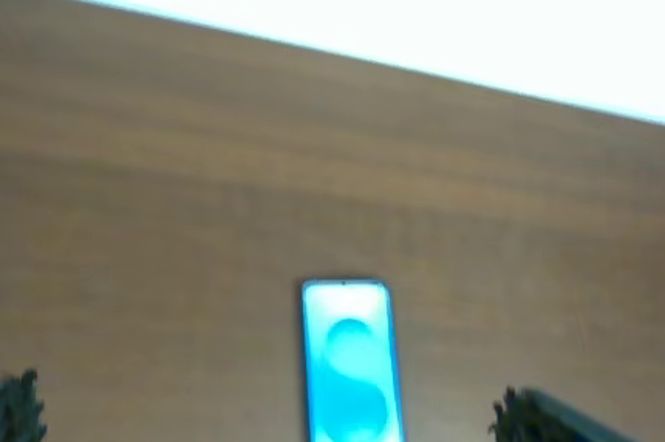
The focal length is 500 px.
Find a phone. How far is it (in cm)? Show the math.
Location: (348, 331)
Opposite edges: (306, 389), (397, 383)
Span in pixels = √((397 - 306)² + (389 - 383)²) = 91 px
Real span ≈ 7.5 cm
Depth = focal length · real span / span in pixels = 500 · 7.5 / 91 = 41.2 cm
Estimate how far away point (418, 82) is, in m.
0.506
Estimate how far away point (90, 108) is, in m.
0.411
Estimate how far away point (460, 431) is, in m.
0.414
